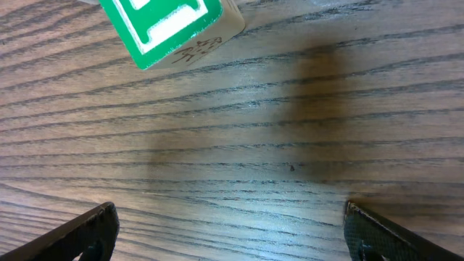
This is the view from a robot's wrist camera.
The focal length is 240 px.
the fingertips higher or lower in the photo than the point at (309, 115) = lower
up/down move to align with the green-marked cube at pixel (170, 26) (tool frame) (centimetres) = up by 7.0
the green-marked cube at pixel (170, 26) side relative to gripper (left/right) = left
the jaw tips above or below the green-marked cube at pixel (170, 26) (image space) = below
